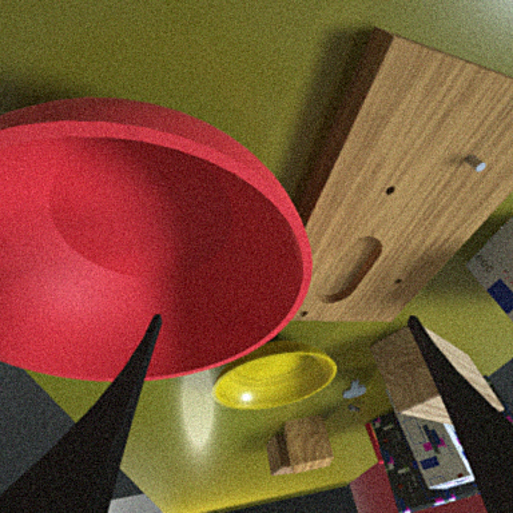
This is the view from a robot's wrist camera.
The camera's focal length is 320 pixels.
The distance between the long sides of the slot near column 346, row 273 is 3 centimeters.
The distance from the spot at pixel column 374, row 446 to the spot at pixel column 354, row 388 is 18 centimeters.
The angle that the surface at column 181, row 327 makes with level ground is 67 deg.
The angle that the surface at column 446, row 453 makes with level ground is 90 deg.
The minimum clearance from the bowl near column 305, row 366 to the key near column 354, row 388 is 8 centimeters.
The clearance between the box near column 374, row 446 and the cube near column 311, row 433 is 9 centimeters.
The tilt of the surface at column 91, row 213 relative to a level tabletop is 0 deg.
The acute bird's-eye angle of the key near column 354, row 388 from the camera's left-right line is 81 deg.
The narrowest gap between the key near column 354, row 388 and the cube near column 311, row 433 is 6 centimeters.
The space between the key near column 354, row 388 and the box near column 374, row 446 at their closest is 15 centimeters.
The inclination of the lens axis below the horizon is 44 deg.
